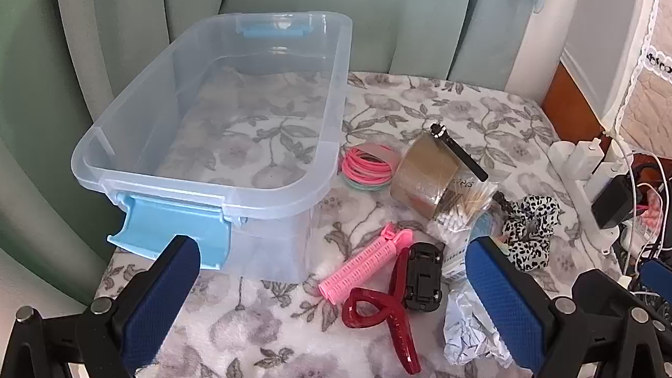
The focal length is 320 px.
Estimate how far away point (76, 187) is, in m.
0.36
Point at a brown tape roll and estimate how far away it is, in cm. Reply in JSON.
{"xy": [427, 167], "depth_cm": 30.3}
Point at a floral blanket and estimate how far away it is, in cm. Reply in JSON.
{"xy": [259, 370], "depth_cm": 22.1}
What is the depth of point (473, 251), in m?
0.10
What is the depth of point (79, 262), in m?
0.27
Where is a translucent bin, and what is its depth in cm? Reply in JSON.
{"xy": [217, 148], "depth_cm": 42.4}
